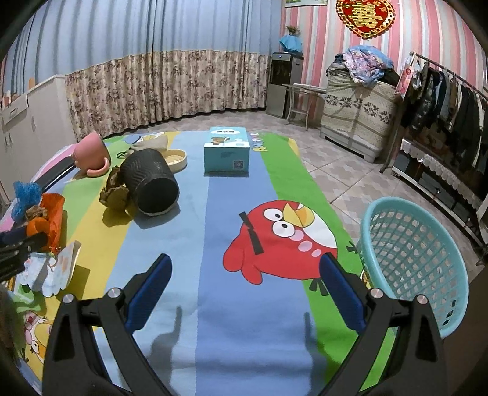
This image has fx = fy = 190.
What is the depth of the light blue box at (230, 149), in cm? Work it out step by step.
True size ≈ 7.0 cm
Opposite edges: (203, 149), (249, 149)
Size in the image = 249 − 203 = 46 px
Depth = focal length × true size ÷ size in the image = 190 × 7.0 ÷ 46 = 28.9 cm
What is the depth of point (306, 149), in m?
1.691
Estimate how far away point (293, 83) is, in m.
2.301
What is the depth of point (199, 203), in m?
0.240
